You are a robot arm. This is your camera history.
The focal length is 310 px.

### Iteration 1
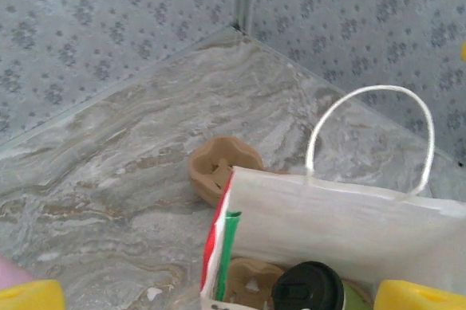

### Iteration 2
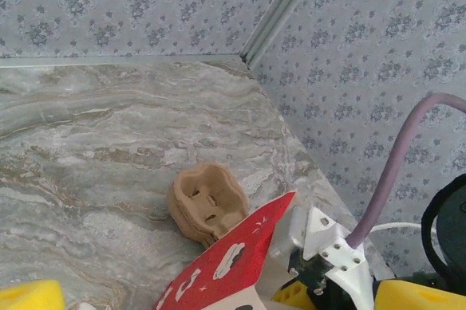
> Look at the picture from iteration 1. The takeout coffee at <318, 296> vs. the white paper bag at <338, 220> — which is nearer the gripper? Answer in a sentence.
Considering the takeout coffee at <318, 296> and the white paper bag at <338, 220>, the one nearest the gripper tips turns out to be the white paper bag.
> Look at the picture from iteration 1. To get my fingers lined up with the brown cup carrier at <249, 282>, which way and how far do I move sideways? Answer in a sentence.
Centering the tool tip on the brown cup carrier at <249, 282> calls for a sideways translation of 4.7 centimeters right.
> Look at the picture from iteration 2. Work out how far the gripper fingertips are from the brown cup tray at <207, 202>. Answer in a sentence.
The brown cup tray at <207, 202> lies roughly 40.7 centimeters from the fingertips.
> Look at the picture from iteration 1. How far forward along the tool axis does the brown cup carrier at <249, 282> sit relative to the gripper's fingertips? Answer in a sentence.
For the fingertips to be even with the brown cup carrier at <249, 282>, the arm must advance 28.2 centimeters.
